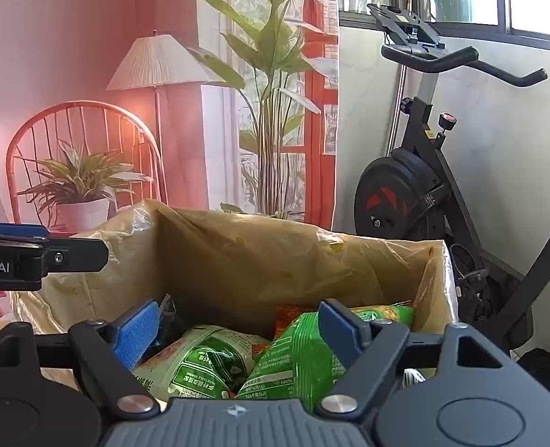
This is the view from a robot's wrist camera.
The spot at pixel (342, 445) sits 1.9 inches from the camera.
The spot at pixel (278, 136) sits 33.7 inches from the camera.
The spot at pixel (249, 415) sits 2.1 inches from the camera.
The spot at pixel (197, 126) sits 30.0 inches from the camera.
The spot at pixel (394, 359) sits 2.9 inches from the camera.
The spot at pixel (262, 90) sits 30.9 inches from the camera.
